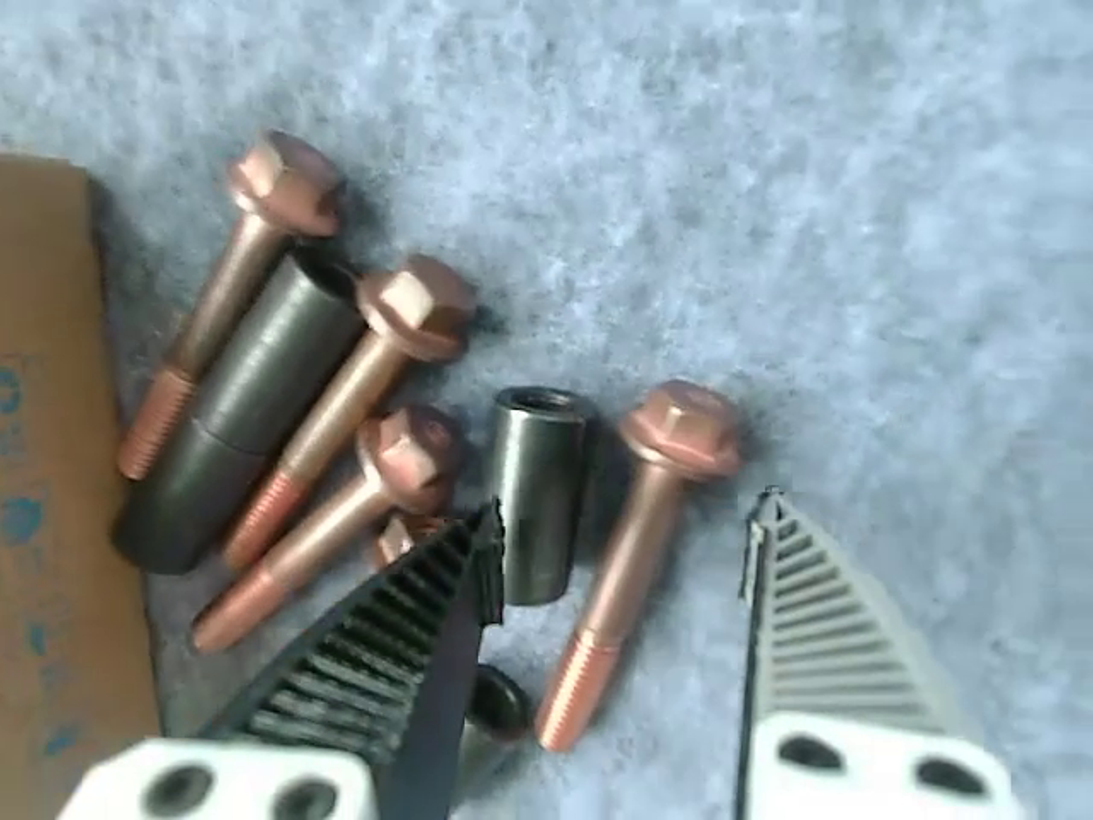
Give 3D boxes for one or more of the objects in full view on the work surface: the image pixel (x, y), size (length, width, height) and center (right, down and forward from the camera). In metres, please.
dark metal cylinder: [289, 344]; [0.071, 0.017, 0.016]; [-0.054, 0.003, 0.141] m

